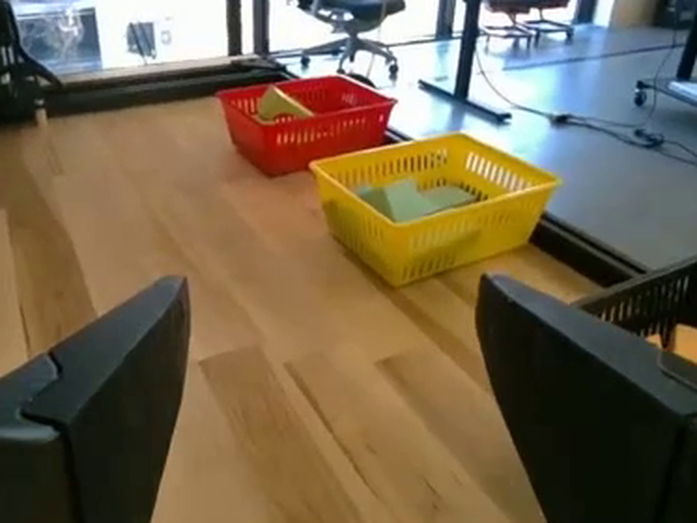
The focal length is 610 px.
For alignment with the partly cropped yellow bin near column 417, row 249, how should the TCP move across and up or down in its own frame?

Right 7.8 cm / down 11.8 cm.

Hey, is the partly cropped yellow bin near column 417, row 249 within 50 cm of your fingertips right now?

Yep.

